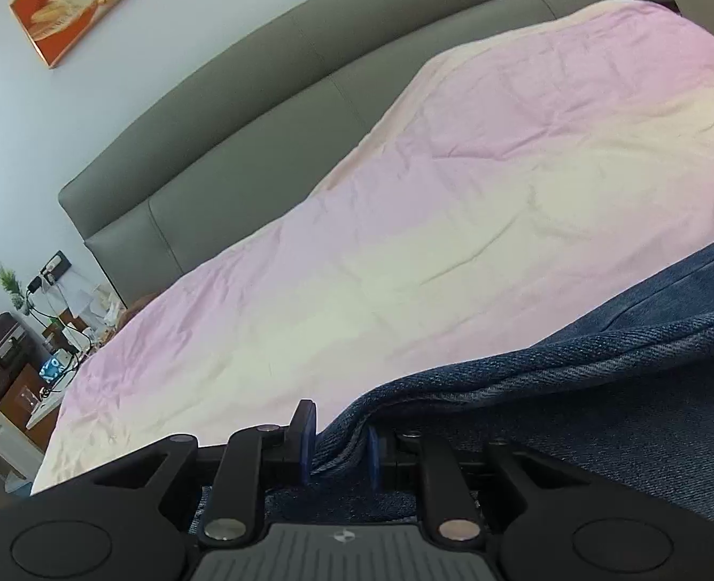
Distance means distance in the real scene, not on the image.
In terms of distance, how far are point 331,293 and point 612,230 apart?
338 millimetres

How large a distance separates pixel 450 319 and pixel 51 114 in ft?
4.851

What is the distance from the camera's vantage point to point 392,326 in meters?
0.393

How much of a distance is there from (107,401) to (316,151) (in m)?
0.743

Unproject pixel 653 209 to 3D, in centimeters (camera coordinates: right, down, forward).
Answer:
(30.2, -8.8, 31.6)

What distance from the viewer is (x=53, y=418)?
1054 millimetres

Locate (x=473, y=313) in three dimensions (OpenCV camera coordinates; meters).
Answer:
(0.105, 0.020, 0.348)

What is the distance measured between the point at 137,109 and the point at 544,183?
1.194 metres

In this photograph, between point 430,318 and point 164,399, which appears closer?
point 430,318

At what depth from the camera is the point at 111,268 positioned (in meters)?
1.101

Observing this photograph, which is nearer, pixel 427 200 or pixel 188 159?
pixel 427 200

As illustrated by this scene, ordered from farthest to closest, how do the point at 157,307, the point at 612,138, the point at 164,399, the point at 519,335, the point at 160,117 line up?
the point at 160,117, the point at 157,307, the point at 164,399, the point at 612,138, the point at 519,335

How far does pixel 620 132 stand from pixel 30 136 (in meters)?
1.698

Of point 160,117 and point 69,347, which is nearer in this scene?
point 160,117

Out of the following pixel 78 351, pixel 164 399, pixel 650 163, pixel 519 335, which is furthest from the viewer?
pixel 78 351

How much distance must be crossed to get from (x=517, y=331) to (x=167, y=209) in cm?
101.5

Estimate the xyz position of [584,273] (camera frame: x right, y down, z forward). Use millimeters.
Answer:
(203, -18, 313)

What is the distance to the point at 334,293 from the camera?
1.621 ft

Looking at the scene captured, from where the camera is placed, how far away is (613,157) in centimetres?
40.8

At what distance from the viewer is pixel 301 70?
93.1 centimetres

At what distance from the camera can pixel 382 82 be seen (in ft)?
2.967

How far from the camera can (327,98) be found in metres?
0.931

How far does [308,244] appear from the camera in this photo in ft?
2.091
